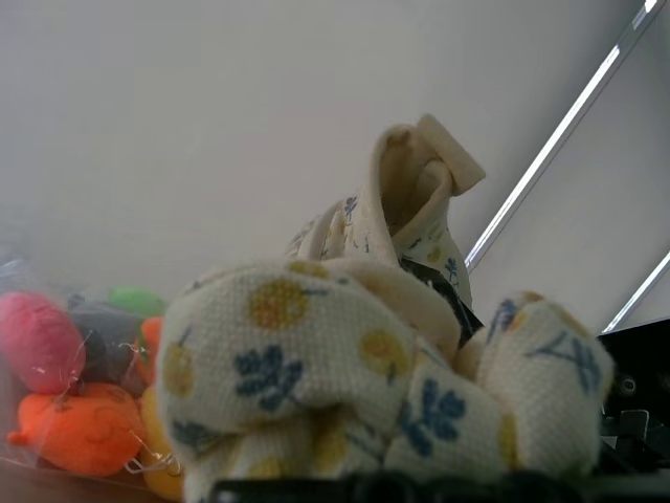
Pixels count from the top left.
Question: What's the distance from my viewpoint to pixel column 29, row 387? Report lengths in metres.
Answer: Approximately 0.309 metres.

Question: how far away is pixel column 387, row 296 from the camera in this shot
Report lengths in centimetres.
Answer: I'd say 7.0 centimetres.

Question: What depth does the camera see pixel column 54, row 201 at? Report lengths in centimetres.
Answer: 46.5 centimetres.

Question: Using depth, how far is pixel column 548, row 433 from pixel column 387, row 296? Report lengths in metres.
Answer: About 0.030 metres apart.

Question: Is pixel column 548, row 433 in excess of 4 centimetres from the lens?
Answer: yep

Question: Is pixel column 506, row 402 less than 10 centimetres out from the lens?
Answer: yep

